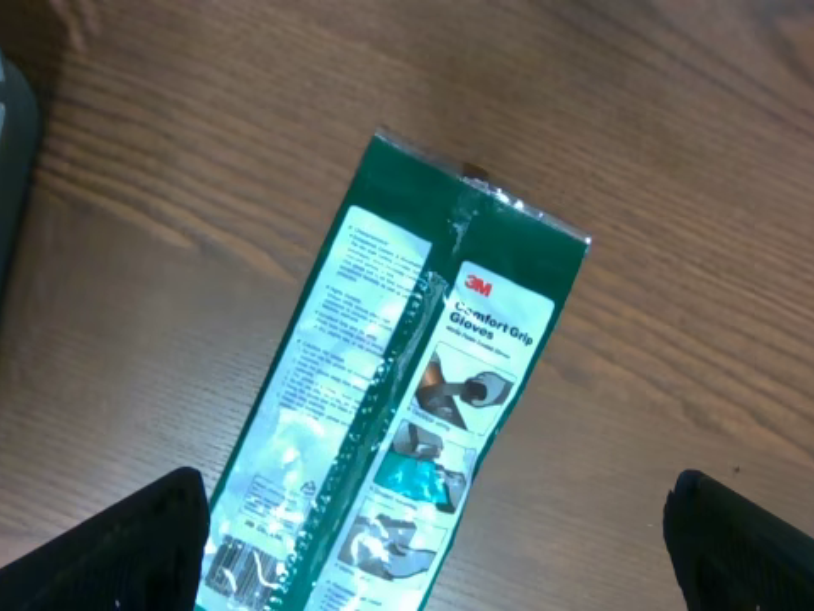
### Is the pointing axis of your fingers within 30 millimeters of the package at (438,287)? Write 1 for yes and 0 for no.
0

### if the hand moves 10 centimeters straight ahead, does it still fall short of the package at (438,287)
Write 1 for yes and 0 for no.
1

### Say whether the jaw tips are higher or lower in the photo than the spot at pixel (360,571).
higher

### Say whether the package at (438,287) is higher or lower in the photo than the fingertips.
higher

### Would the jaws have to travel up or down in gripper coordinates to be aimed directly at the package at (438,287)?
down

